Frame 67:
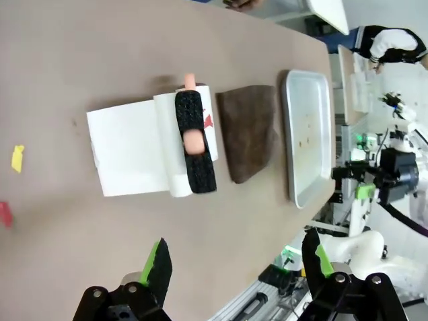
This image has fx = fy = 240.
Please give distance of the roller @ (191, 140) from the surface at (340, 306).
About 14.7 centimetres.
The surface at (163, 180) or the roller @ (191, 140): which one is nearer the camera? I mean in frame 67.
The roller @ (191, 140).
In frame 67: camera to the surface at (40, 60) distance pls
About 20.4 centimetres.
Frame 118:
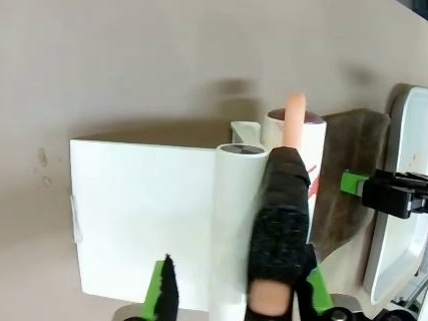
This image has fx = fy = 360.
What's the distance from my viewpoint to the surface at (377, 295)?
About 57.1 centimetres.
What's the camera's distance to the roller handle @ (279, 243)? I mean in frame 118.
About 12.5 centimetres.
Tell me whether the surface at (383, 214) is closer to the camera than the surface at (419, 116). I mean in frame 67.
No.
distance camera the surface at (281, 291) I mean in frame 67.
About 94.0 centimetres.
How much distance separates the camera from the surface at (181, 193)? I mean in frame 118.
About 19.4 centimetres.
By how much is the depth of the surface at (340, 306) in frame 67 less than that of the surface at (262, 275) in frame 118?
5.2 centimetres.
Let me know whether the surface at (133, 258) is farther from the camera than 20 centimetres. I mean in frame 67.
Yes.
